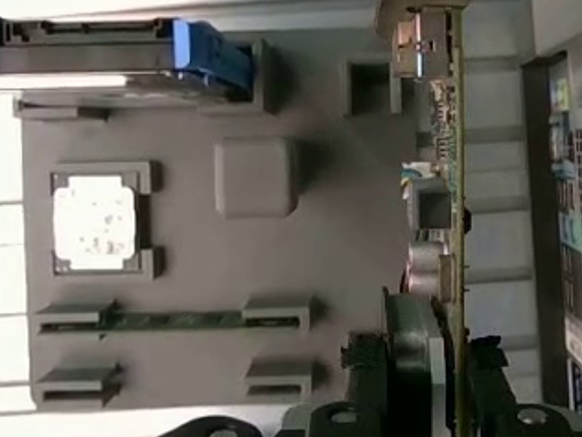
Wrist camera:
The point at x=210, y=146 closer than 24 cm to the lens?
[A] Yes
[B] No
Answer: B
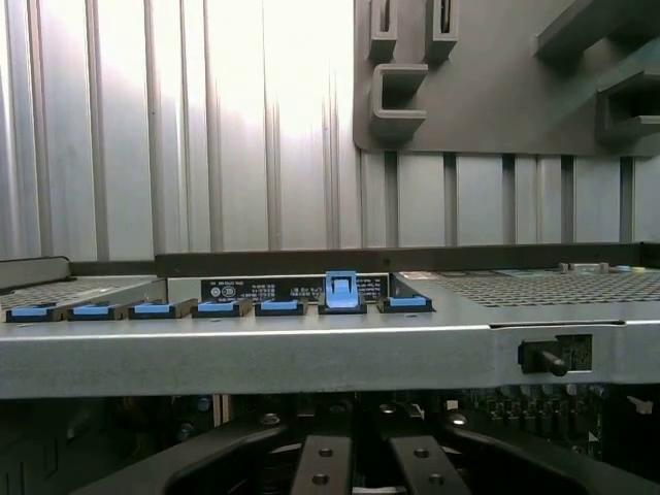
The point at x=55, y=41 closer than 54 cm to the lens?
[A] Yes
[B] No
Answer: A
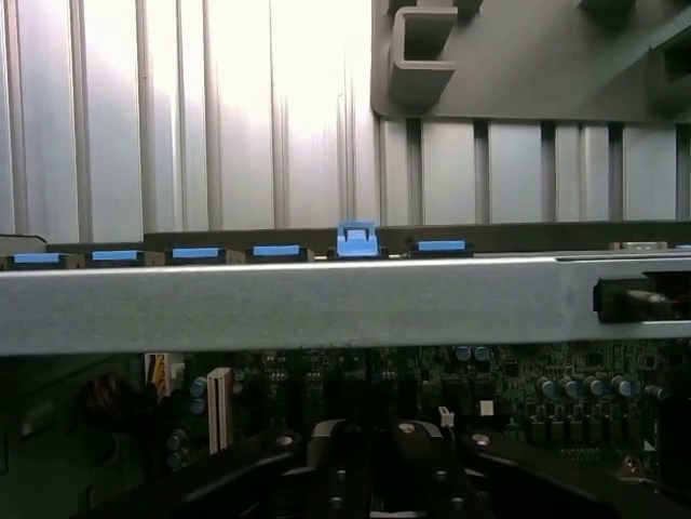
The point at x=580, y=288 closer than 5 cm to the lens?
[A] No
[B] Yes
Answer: A
